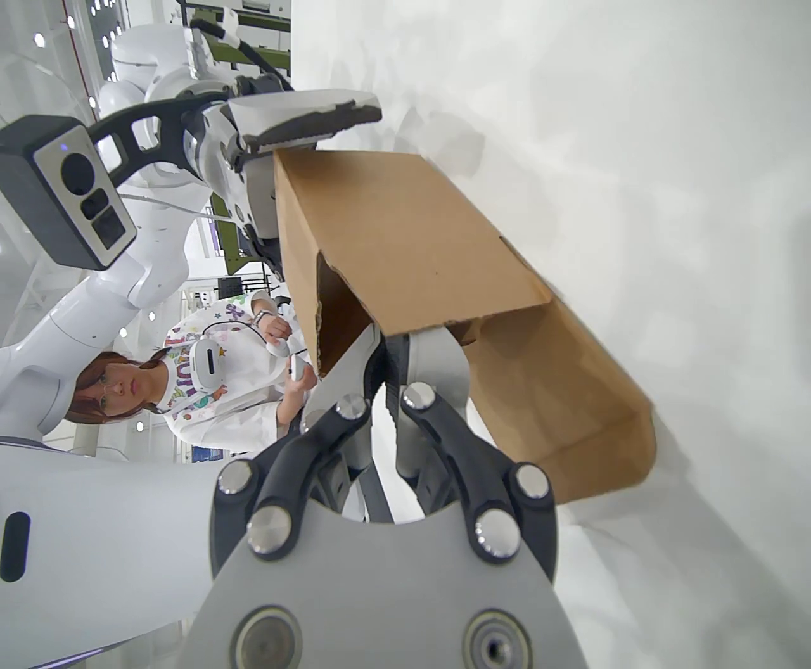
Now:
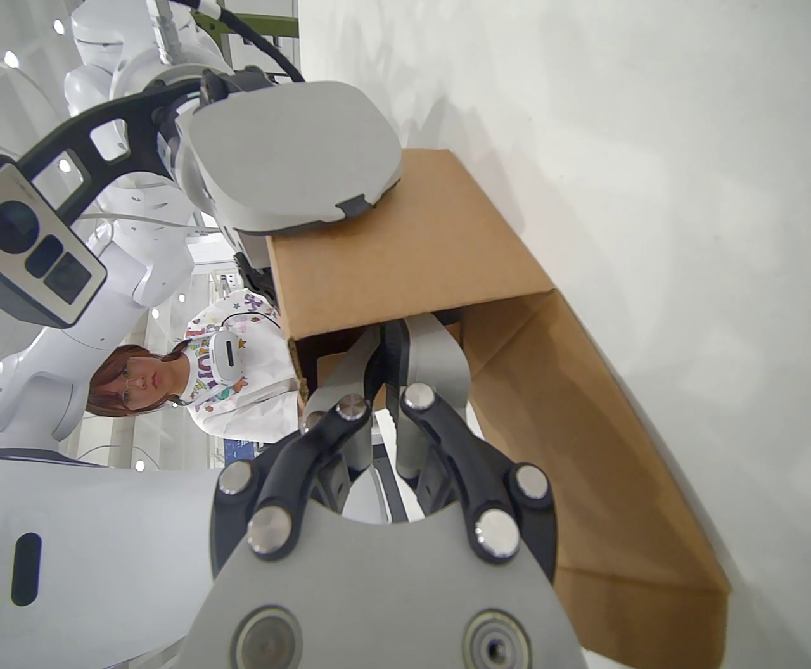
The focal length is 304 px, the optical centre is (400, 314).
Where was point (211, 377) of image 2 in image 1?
[191, 385]
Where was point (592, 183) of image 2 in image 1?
[488, 175]
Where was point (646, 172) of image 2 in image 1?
[510, 166]
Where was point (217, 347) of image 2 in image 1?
[198, 355]
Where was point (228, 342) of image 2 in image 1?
[209, 350]
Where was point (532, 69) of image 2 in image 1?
[457, 111]
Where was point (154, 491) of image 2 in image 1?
[140, 479]
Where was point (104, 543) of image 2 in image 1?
[92, 525]
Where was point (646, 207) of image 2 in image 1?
[512, 185]
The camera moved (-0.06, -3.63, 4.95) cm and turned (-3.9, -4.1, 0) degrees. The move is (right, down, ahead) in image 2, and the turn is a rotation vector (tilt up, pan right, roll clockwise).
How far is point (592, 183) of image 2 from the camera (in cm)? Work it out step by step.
In image 1: (488, 175)
Lens distortion: small
Corrected for the turn = (488, 175) rotated by (3.9, 4.1, 0) degrees = (516, 145)
Shift in x = 516 - 592 = -76 px
Pixels from centre = 516 - 400 = 116 px
Depth = (focal length · move right - pixels from centre · move ahead) / shift = (304 · (-0.06) - 116 · 4.95) / (-76) = (-18.24 - 574.2) / (-76) = -592.44 / (-76) = 7.8 cm
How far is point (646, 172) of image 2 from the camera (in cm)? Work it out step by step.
In image 1: (510, 166)
Lens distortion: too large to triangulate
Depth by eye ≈ 6.0 cm
